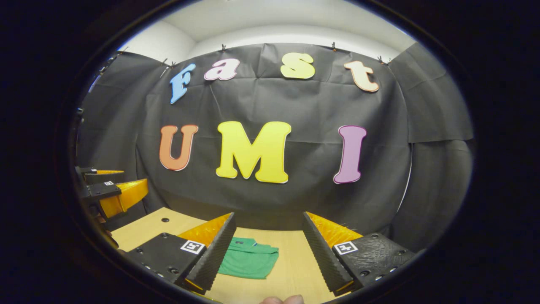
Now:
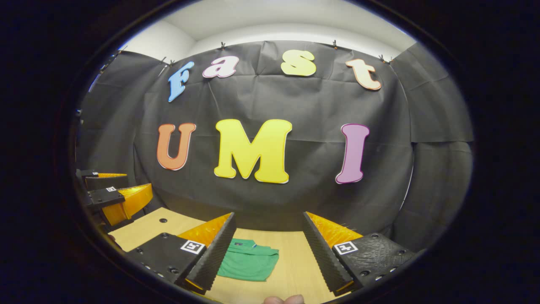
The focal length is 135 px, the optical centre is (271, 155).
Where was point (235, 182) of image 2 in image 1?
[236, 182]
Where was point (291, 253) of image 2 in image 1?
[291, 252]
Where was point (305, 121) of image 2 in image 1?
[304, 123]
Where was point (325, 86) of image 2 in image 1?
[324, 89]
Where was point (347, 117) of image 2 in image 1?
[345, 118]
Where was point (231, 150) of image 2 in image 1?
[233, 151]
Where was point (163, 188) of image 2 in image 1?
[165, 189]
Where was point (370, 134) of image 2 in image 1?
[367, 135]
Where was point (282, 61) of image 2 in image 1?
[282, 63]
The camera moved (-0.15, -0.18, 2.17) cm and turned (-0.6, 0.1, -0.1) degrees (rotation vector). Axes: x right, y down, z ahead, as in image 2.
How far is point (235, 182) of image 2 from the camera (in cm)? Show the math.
Match in image 1: (236, 182)
Lens distortion: small
Corrected for the turn = (236, 182) rotated by (0.6, -0.1, 0.1) degrees = (236, 180)
Parallax in y = 180 − 182 = -2 px, too small to triangulate
Estimated depth ≈ 57.6 cm
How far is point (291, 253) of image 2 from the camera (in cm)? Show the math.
Match in image 1: (291, 252)
Lens distortion: too large to triangulate
Estimated depth ≈ 44.0 cm
